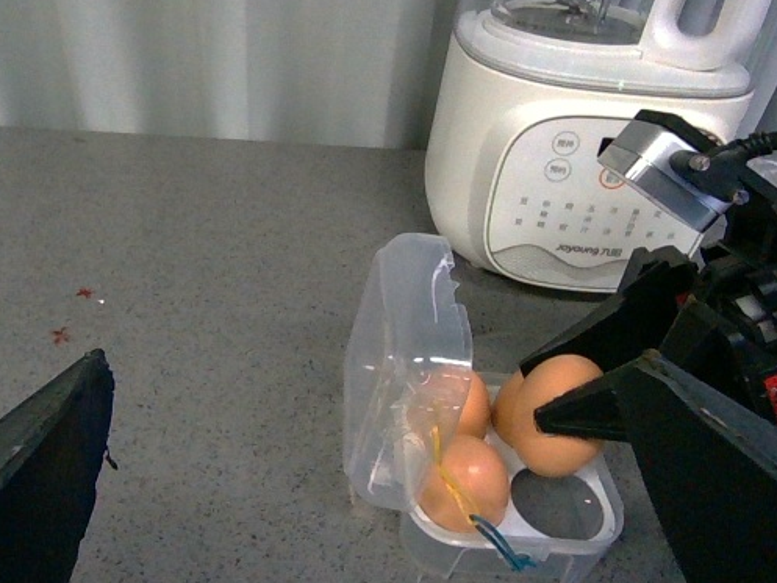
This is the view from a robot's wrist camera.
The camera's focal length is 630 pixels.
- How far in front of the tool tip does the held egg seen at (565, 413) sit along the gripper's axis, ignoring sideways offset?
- Measured along the approach axis, the fingertips are short of the held egg seen at (565, 413) by 12.1 centimetres.
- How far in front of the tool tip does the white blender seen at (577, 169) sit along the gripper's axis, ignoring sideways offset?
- Measured along the approach axis, the fingertips are short of the white blender seen at (577, 169) by 30.4 centimetres.
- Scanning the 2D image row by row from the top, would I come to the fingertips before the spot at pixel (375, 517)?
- Yes.
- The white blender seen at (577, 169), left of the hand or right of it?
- For alignment with the white blender seen at (577, 169), the direction of travel is right.
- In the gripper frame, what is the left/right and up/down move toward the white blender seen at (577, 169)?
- The sideways and vertical offset from the gripper's axis to the white blender seen at (577, 169) is 16.9 centimetres to the right and 9.5 centimetres down.
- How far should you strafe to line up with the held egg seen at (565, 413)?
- In the left-right direction, the held egg seen at (565, 413) is displaced from the claw by 10.3 centimetres to the right.
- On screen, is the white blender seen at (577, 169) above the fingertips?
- Yes.
